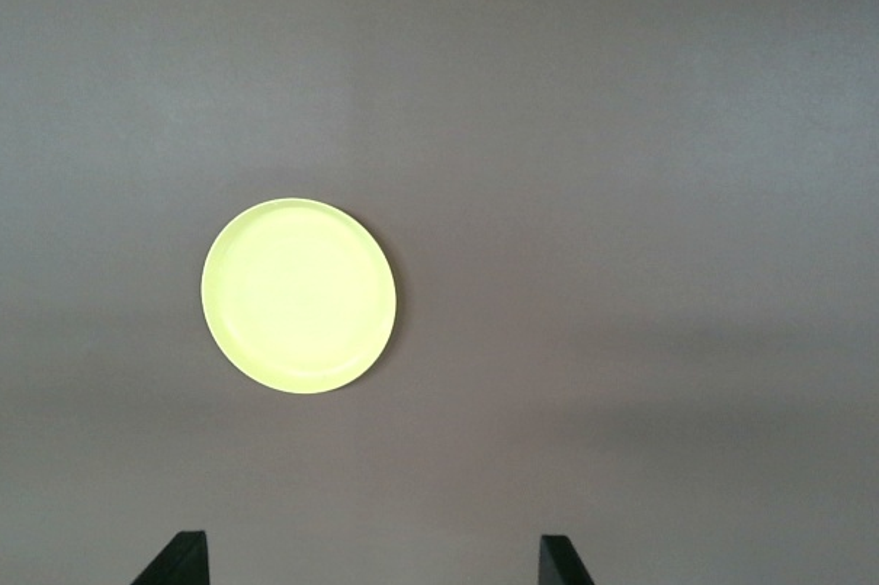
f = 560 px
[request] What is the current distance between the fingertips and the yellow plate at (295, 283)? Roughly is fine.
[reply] 41 centimetres
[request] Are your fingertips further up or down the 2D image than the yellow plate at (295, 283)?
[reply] down
